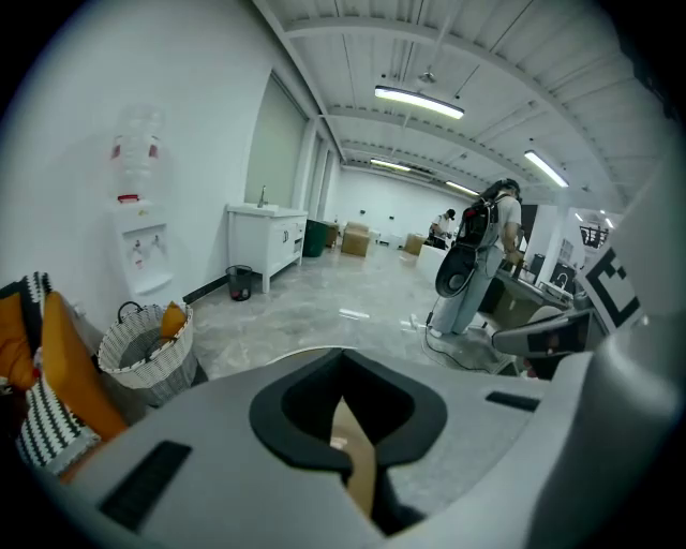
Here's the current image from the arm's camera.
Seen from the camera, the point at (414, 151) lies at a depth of 3.49m.
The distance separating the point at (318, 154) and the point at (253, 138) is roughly 2.48m.
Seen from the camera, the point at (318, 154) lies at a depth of 3.42m.
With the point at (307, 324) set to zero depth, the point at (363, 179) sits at 3.72m.
